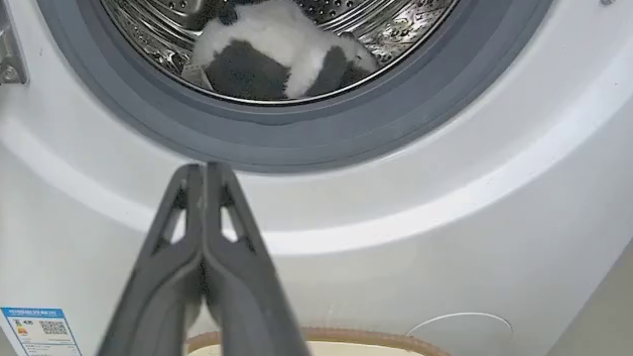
The spot at pixel (463, 201) — depth? Answer in cm. Roughly is fine.
44
If I'm looking through this camera, how far away is the spot at pixel (628, 152)? Answer in cm. Roughly is fine.
41
Where along the depth axis is the spot at pixel (112, 179), counting from the camera? Answer in cm. Roughly is fine.
40
I want to know how far the spot at pixel (289, 165) is from the camera. Answer in cm. Roughly is fine.
41
Order the spot at pixel (529, 115) and the spot at pixel (622, 300) by distance to the camera: which is closest?
spot at pixel (529, 115)
